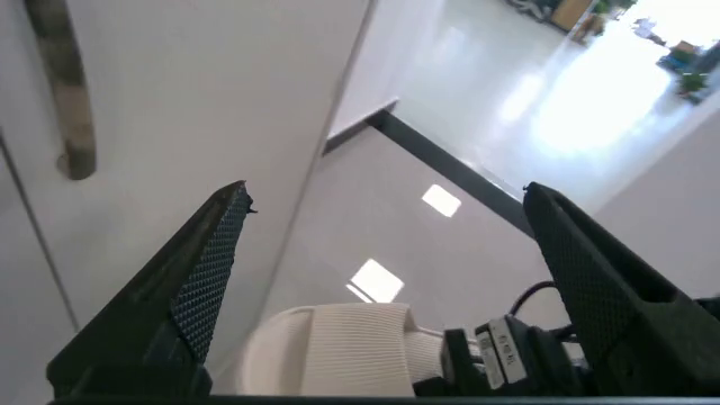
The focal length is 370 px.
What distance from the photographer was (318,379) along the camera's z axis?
259mm

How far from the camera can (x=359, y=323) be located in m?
0.29

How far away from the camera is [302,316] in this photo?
0.31m

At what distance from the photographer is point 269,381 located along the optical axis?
26.8 centimetres

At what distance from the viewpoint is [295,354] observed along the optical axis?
0.28 metres

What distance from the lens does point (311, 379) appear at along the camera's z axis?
0.851 feet

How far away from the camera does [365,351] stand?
0.907 ft

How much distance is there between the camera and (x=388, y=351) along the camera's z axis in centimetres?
27.8
